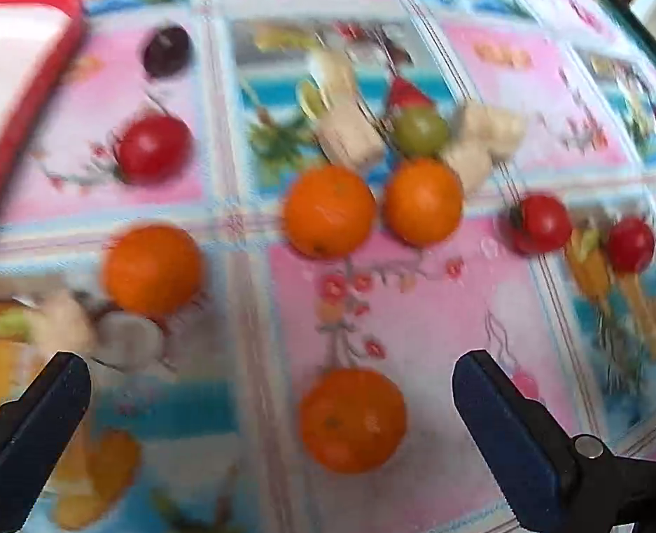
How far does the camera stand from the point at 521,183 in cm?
21.8

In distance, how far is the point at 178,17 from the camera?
216 millimetres

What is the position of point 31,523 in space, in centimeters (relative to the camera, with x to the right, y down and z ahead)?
(-10.4, 9.9, 11.0)

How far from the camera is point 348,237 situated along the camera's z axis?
15.8 centimetres

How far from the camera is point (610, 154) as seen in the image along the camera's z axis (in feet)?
0.826

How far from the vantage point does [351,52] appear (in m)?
0.230

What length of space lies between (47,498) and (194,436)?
2.48 inches

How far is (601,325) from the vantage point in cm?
19.3

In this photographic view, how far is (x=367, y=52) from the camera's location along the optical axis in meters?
0.232

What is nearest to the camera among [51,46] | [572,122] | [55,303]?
[55,303]

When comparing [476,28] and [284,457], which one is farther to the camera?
[476,28]

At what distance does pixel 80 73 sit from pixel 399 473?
0.246 m

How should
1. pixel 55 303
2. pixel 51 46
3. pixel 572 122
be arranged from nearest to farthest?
pixel 55 303
pixel 51 46
pixel 572 122

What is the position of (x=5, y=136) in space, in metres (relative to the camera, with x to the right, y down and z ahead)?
(-0.135, -0.053, 0.139)

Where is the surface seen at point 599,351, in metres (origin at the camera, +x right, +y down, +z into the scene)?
(0.140, 0.046, 0.187)

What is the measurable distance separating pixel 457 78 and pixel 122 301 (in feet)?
0.735

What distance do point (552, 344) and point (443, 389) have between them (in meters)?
0.064

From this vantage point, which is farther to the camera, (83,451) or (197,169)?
(197,169)

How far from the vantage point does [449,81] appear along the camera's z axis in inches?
9.36

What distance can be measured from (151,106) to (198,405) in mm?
143

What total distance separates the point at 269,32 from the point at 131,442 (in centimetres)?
22.3

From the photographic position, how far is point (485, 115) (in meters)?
0.194

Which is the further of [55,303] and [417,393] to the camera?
[417,393]
